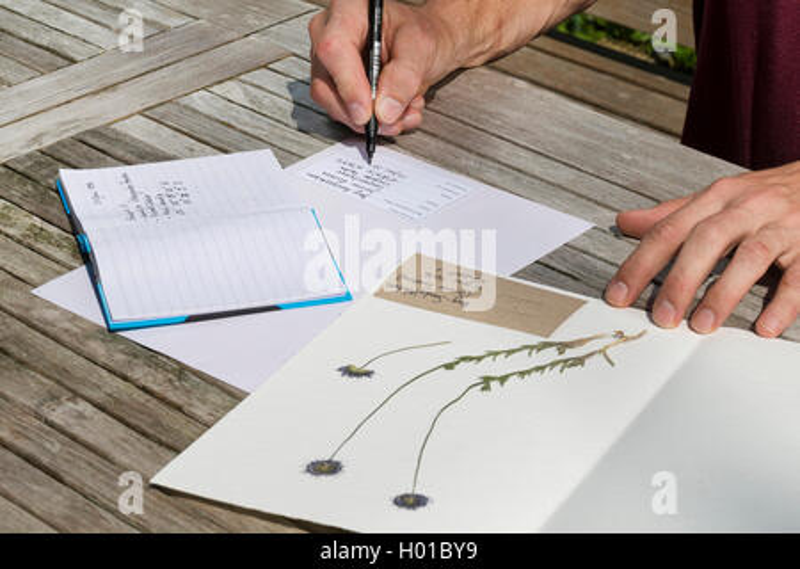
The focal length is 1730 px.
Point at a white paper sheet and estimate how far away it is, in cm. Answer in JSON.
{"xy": [360, 267], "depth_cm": 109.7}
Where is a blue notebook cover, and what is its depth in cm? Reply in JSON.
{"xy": [176, 319], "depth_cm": 103.0}
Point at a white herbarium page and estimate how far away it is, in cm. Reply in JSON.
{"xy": [463, 447], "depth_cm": 93.6}
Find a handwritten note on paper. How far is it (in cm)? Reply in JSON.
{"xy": [386, 180], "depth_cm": 120.4}
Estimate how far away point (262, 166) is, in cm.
120.0
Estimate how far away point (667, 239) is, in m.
1.10
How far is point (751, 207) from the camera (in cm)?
111.1
